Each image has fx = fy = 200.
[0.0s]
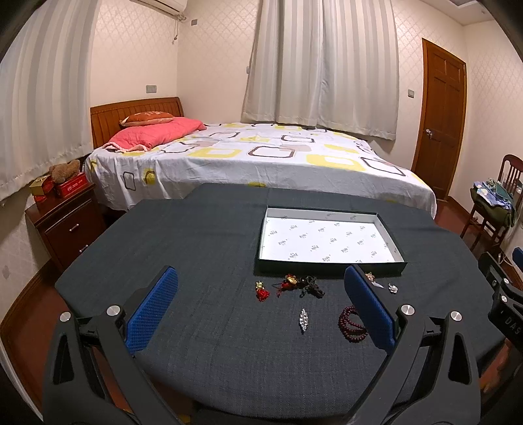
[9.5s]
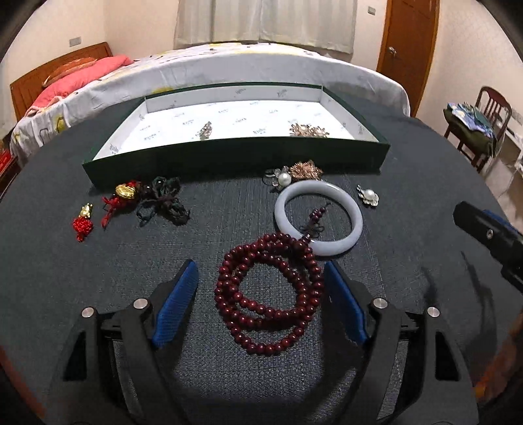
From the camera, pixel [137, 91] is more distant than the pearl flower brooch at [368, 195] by 31.1 cm.
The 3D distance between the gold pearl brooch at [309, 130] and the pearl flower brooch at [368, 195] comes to 10.8 cm.
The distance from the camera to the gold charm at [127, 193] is 14.1 cm.
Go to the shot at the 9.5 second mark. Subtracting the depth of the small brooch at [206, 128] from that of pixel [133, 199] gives -8.3 cm.
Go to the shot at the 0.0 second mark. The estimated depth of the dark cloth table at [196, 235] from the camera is 47.4 cm.
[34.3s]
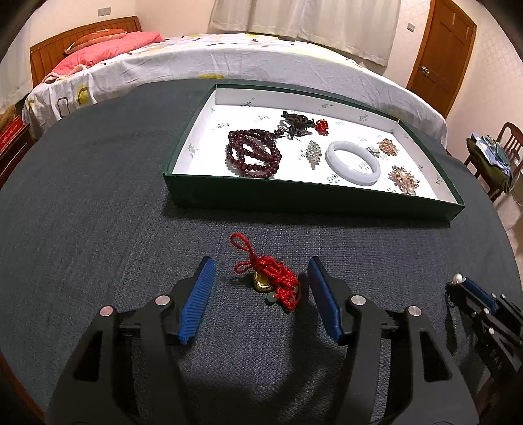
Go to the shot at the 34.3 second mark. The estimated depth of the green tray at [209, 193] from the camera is 13.6 cm.
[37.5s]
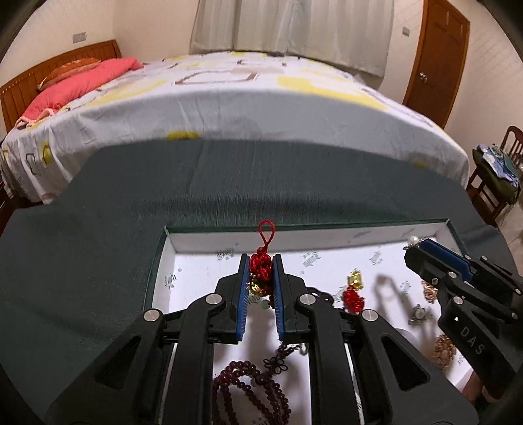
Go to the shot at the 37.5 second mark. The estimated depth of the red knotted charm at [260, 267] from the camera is 11.3 cm.
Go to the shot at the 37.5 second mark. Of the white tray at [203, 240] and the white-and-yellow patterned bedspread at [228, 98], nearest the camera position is the white tray.
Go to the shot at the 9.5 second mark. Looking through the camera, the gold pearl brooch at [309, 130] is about 22.0 cm away.
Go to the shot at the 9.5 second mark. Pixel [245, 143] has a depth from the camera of 16.0 cm.
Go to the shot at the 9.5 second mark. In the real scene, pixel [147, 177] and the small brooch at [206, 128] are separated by 10.0 cm, point to point.
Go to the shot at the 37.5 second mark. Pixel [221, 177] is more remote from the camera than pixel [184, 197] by 5.6 cm.
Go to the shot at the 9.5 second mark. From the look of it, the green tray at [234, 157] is 17.0 cm from the camera.
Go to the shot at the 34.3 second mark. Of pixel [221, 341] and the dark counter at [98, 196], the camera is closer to pixel [221, 341].
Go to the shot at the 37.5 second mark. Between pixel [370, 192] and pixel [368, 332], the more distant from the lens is pixel [370, 192].
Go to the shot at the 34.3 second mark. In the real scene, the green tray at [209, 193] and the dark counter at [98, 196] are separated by 12.0 cm, point to point.
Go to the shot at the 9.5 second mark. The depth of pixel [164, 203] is 14.1 cm.
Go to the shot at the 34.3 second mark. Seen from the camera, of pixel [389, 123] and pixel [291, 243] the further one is pixel [389, 123].
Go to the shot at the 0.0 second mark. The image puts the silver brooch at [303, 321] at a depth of 28.7 cm.
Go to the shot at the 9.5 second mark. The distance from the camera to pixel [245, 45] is 110.6 cm.
